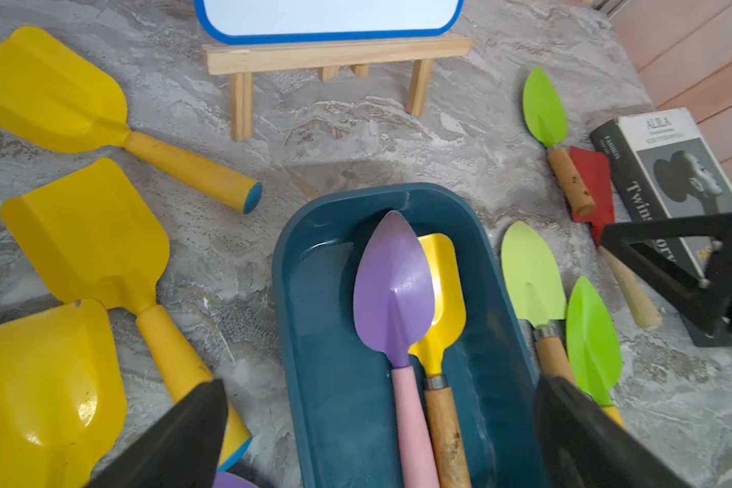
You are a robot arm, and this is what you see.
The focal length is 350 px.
Prompt: After spinning the image a half circle, would the yellow shovel at (x=31, y=87) lie left or right of centre?
Response: right

Prompt: Were the yellow shovel at (x=31, y=87) and the purple shovel at (x=395, y=288) swapped, would the camera then see the purple shovel at (x=395, y=288) to the left or right of the yellow shovel at (x=31, y=87)?
Response: left

Prompt: If I poke the left side of the purple shovel at (x=395, y=288), as seen in the image, does it move closer to the red shovel at (x=590, y=161)?
Response: yes

Prompt: If this photo were rotated 180 degrees, which would then sit nearer the top edge, the red shovel at (x=590, y=161) or the purple shovel at (x=395, y=288)?
Response: the purple shovel

